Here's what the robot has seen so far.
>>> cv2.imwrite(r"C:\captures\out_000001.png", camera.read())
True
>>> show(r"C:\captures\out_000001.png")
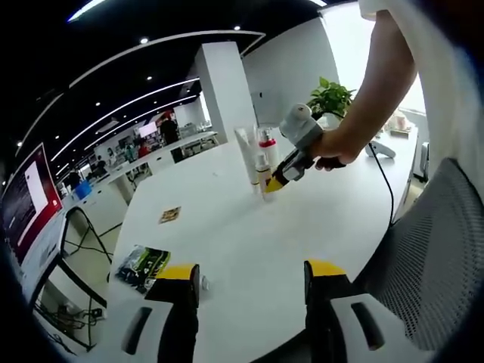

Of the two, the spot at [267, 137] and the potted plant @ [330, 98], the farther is the potted plant @ [330, 98].
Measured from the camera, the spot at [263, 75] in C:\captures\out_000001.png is 2.733 metres away.
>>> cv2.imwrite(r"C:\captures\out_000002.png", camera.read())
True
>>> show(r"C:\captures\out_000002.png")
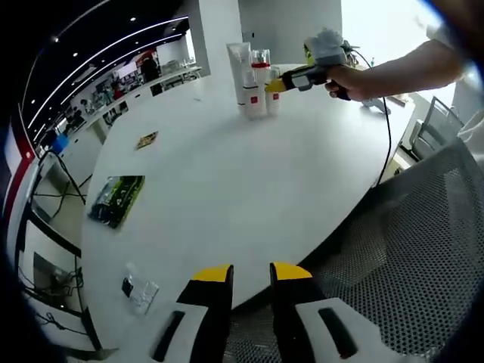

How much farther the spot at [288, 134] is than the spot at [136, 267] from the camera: 0.141 metres.
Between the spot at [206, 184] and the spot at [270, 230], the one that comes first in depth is the spot at [270, 230].
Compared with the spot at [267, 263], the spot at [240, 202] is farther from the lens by 0.050 metres.
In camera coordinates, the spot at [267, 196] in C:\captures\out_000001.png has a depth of 0.388 metres.
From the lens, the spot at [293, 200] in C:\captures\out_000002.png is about 0.197 metres away.
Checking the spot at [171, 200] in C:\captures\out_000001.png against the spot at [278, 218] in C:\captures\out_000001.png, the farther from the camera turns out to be the spot at [171, 200] in C:\captures\out_000001.png.
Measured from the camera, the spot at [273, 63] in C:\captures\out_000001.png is 2.377 metres away.
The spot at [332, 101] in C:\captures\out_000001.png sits 0.821 metres from the camera.
